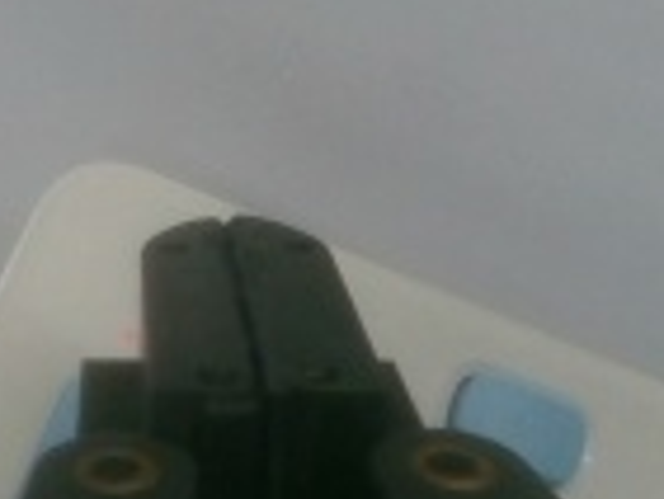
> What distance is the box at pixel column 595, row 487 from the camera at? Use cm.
14.9 centimeters
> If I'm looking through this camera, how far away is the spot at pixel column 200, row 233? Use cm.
11.6 centimeters
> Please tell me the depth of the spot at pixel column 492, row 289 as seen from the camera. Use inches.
7.5 inches
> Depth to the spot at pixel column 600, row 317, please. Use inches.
7.7 inches
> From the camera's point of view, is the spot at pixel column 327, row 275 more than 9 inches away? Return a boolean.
False
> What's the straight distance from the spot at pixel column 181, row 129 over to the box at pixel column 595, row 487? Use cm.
9.0 centimeters
